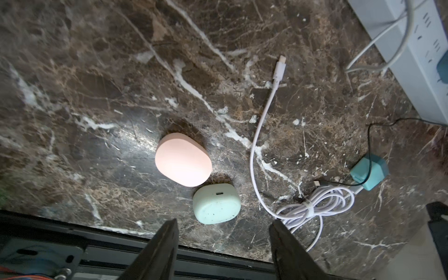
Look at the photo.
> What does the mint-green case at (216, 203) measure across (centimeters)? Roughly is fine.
6 centimeters
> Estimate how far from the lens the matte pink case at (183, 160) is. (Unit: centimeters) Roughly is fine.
15 centimeters from the camera.
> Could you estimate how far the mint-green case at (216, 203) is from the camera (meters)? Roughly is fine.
Somewhere near 0.18 meters.
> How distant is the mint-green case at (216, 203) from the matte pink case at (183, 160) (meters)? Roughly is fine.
Approximately 0.06 meters.
